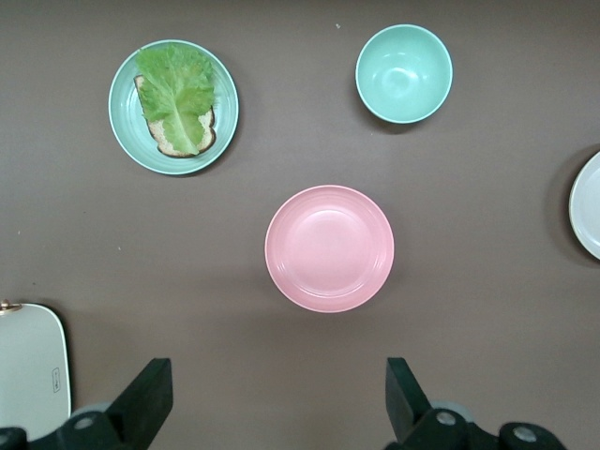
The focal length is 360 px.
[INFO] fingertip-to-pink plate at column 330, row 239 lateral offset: Right: 53 millimetres
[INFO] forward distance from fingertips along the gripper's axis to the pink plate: 419 millimetres
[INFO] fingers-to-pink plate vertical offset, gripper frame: Up: 9 millimetres
